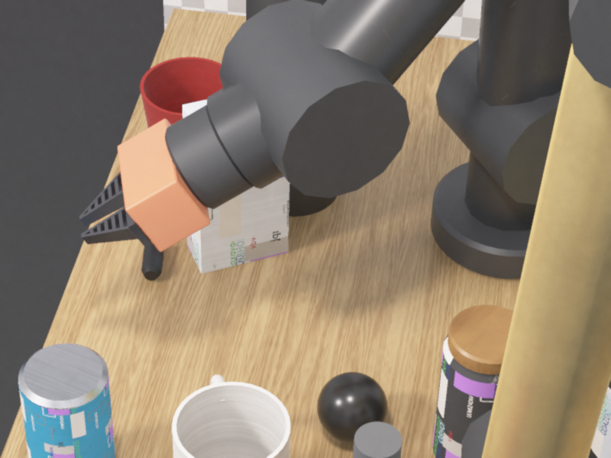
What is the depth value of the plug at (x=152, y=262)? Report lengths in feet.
Along the camera's viewing axis, the plug at (x=152, y=262) is 4.9 feet out.
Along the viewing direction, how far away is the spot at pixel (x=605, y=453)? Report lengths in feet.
The z-distance from the camera to the spot at pixel (x=605, y=453) is 4.2 feet.
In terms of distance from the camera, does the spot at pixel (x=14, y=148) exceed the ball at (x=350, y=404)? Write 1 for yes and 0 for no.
1
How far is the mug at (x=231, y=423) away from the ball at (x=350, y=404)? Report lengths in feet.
As the crow flies, the mug at (x=231, y=423) to the ball at (x=350, y=404) is 0.3 feet.
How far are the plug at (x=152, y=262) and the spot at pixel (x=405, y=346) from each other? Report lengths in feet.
The plug at (x=152, y=262) and the spot at pixel (x=405, y=346) sit about 0.8 feet from each other.
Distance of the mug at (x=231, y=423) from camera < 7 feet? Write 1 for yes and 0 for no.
1
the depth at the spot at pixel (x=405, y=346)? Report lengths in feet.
The distance between the lens and the spot at pixel (x=405, y=346) is 4.7 feet.
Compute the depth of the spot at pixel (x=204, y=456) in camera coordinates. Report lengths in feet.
The camera sees the spot at pixel (x=204, y=456) at a depth of 4.3 feet.
